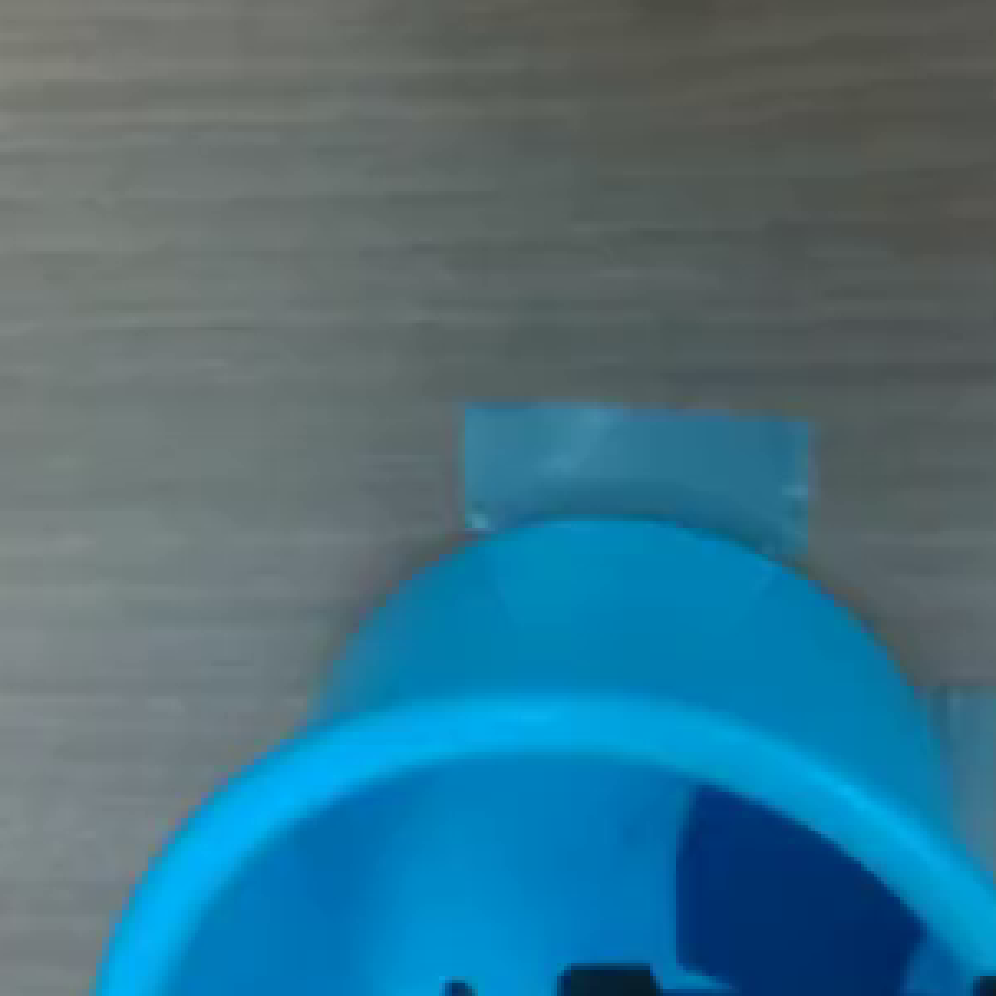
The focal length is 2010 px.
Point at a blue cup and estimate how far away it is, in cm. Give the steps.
Position in the image: (605, 740)
Opposite edges: (159, 857), (963, 845)
Size in the image = sqrt((963 - 159)**2 + (857 - 845)**2) = 804 px
True size ~ 7.7 cm
Distance from the camera = focal length * true size / size in the image = 2010 * 7.7 / 804 = 19.2 cm
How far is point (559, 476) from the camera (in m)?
0.258
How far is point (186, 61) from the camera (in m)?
0.251
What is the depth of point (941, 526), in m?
0.252
